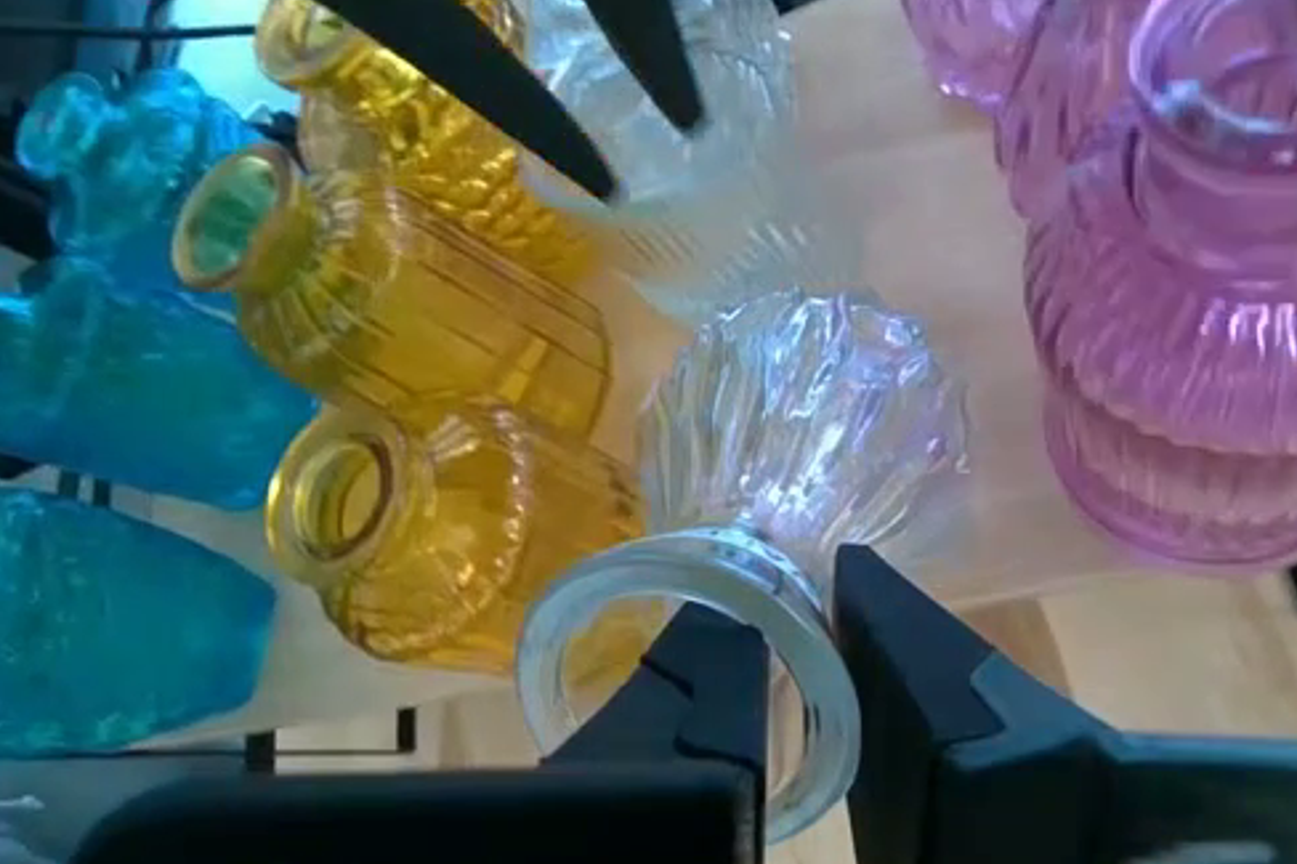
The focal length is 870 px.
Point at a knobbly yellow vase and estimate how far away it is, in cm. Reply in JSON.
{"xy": [442, 503], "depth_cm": 17.4}
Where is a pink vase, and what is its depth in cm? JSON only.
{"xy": [968, 1], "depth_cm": 22.2}
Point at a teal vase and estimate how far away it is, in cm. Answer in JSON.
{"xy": [59, 631], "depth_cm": 23.0}
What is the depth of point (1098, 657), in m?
0.318
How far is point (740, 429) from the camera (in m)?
0.128
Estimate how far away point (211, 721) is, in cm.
29.3
